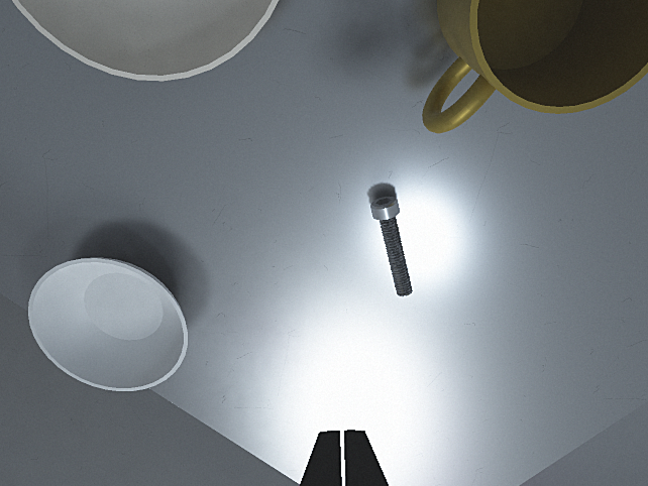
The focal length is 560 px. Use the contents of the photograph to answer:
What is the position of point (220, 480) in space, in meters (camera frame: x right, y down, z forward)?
(-0.136, 0.313, 0.736)

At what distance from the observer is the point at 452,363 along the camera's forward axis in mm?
435

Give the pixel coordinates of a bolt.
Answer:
(393, 242)

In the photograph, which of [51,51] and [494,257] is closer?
[51,51]

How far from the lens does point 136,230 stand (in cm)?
40.0

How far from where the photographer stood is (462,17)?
246 millimetres

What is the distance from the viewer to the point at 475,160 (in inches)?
14.35

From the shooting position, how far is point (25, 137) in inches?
14.75

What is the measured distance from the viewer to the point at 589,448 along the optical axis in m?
1.253

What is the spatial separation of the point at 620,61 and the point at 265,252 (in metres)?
0.246

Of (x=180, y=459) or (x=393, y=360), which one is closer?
(x=393, y=360)

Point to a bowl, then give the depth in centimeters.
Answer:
(108, 324), 43.2 centimeters

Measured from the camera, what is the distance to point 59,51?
1.147 ft

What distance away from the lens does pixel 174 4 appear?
1.083ft

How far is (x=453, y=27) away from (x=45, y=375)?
617 mm

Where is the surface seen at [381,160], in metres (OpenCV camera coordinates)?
(0.037, -0.054, 0.368)

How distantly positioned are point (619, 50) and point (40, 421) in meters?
0.648

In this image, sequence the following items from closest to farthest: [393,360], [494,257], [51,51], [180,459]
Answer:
1. [51,51]
2. [494,257]
3. [393,360]
4. [180,459]

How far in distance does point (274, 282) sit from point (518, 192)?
0.182m

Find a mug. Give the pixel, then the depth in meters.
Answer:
[550, 42], 0.328 meters
